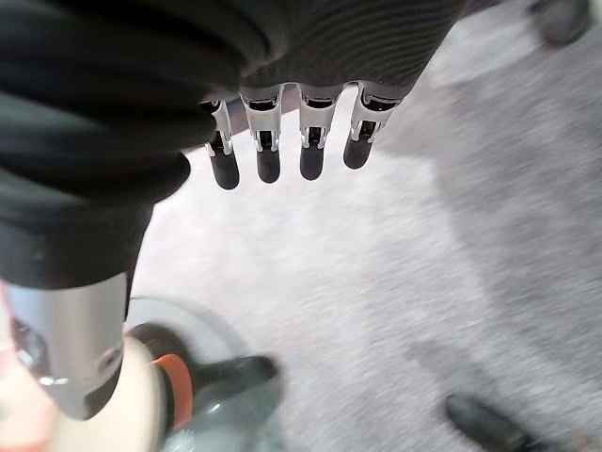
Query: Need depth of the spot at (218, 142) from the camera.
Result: Its depth is about 15.5 cm.
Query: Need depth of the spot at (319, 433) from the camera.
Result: Its depth is about 56.7 cm.
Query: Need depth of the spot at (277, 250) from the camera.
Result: Its depth is about 77.3 cm.
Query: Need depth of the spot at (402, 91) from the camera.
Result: Its depth is about 11.7 cm.
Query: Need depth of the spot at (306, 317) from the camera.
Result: Its depth is about 66.7 cm.
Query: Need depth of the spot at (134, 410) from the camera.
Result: Its depth is about 30.7 cm.
